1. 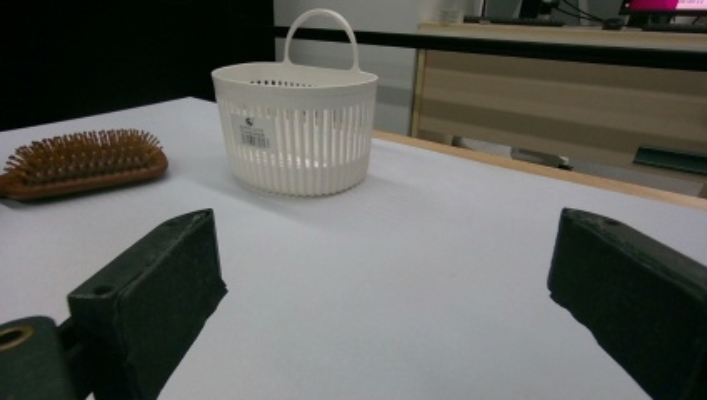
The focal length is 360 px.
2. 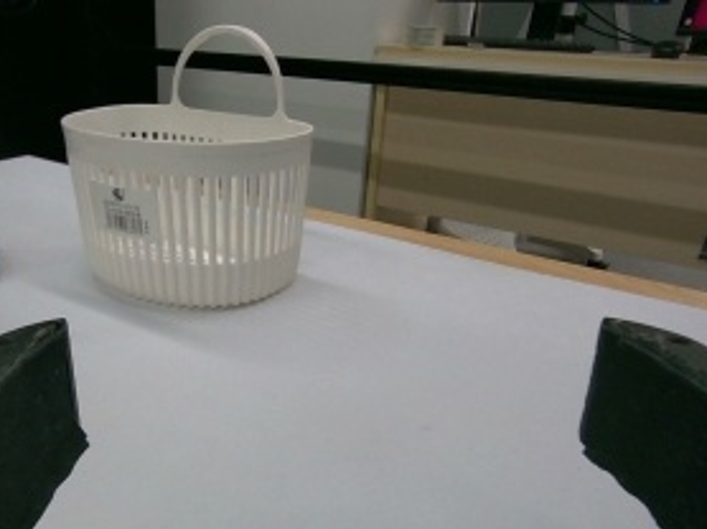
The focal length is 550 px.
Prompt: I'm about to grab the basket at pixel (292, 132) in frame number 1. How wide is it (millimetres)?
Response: 144 mm or so.

